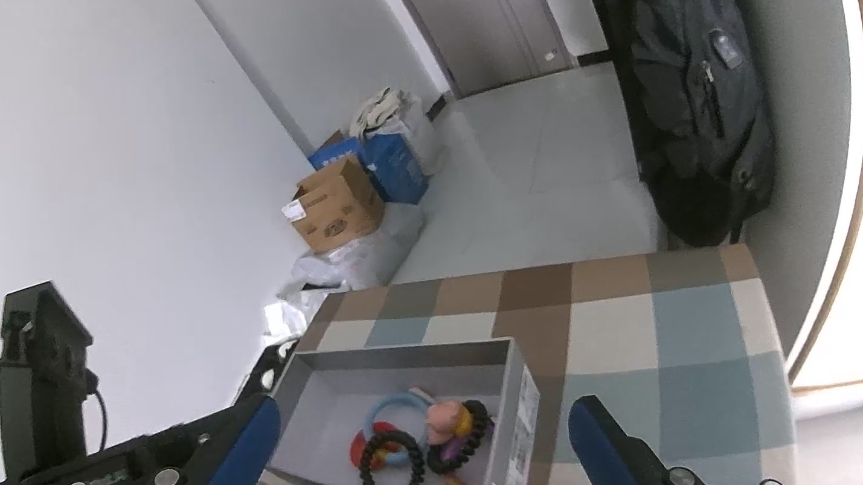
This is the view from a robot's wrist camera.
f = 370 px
In relation to the box at [337, 206], is the black bag at [682, 57] right or left in the image?
Answer:
Right.
does moving the black bag at [682, 57] to the box at [337, 206] mean bringing it closer to the camera or farther from the camera?
Answer:
Farther.
Considering only width, is the box at [337, 206] too wide to pass between fingers opened to 190 millimetres?
Answer:
Yes.
